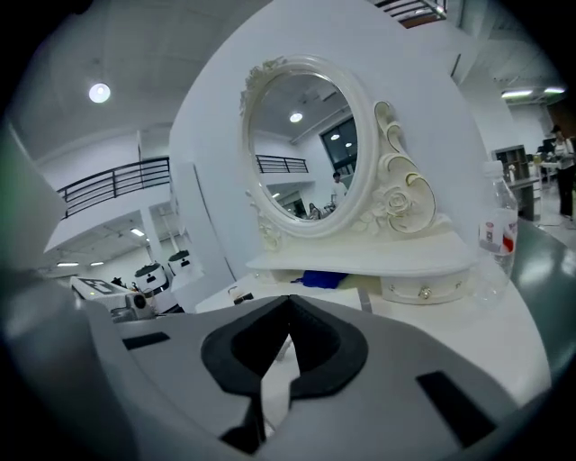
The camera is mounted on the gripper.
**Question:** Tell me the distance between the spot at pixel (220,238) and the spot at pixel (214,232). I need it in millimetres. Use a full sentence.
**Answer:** The spot at pixel (220,238) and the spot at pixel (214,232) are 95 millimeters apart.

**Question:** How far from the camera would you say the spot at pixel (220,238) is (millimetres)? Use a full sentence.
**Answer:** From the lens, the spot at pixel (220,238) is about 1242 millimeters away.

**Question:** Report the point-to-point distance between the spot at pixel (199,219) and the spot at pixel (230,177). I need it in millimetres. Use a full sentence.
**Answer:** The Euclidean distance from the spot at pixel (199,219) to the spot at pixel (230,177) measures 702 millimeters.

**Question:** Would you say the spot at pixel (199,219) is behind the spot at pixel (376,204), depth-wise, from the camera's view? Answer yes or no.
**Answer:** yes

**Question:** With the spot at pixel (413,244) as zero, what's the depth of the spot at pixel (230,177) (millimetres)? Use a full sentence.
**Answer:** With the spot at pixel (413,244) set to zero depth, the spot at pixel (230,177) sits at 533 millimeters.

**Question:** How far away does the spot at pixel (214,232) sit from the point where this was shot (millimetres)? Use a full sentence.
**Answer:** From where the picture was taken, the spot at pixel (214,232) is about 1267 millimeters away.

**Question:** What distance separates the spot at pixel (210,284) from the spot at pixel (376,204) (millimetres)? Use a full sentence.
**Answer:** A string stretched from the spot at pixel (210,284) to the spot at pixel (376,204) would measure 1423 millimeters.

